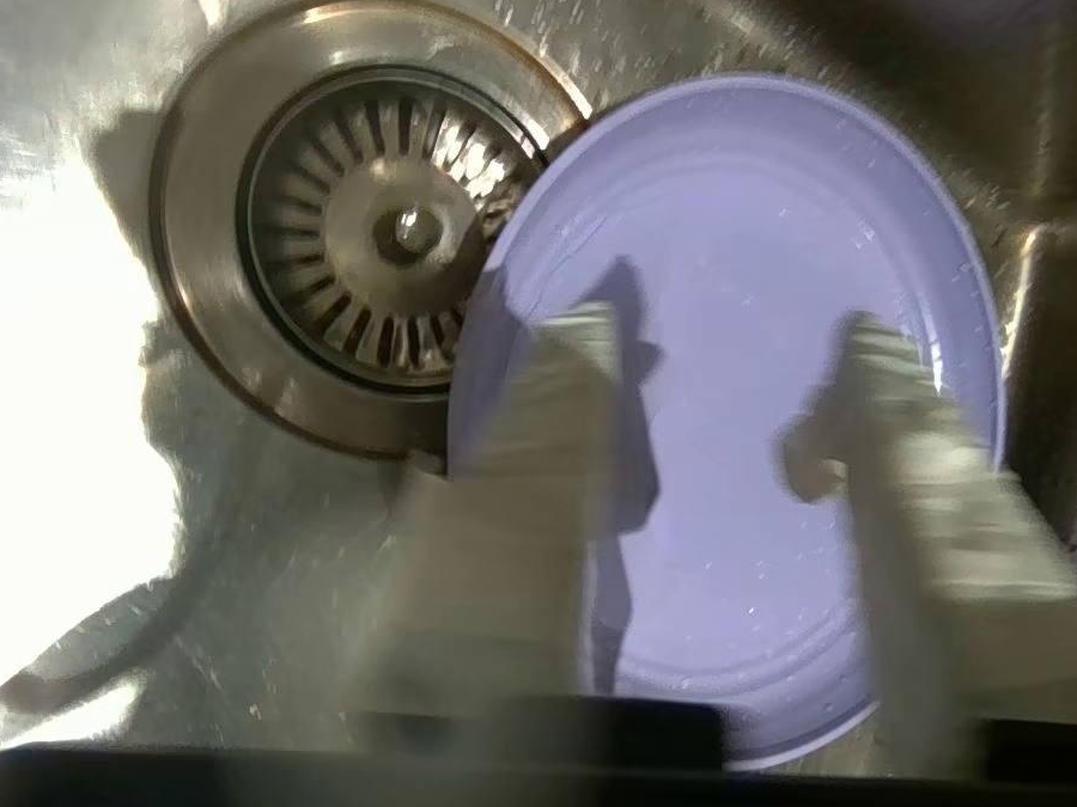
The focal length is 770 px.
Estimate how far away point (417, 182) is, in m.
0.199
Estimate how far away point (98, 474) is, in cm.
16.7
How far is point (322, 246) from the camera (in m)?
0.189
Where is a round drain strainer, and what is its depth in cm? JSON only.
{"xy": [357, 224], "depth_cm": 19.3}
